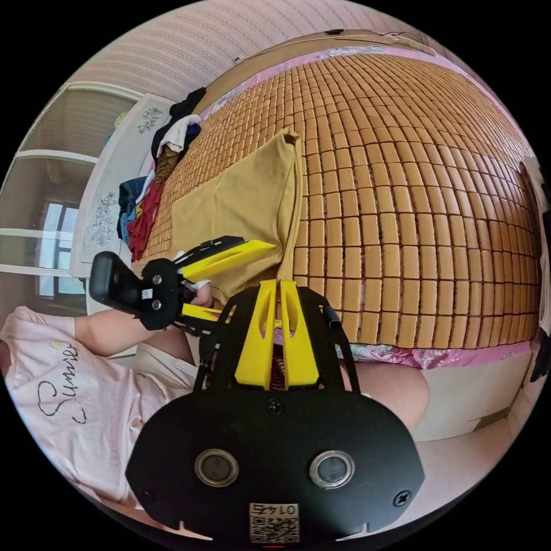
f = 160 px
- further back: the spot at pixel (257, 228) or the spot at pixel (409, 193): The spot at pixel (257, 228).
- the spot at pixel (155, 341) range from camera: 371 millimeters.
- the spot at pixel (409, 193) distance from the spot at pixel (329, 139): 142 millimeters.
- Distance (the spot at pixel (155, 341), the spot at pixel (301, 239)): 480 millimeters.
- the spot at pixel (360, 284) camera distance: 162 millimeters.
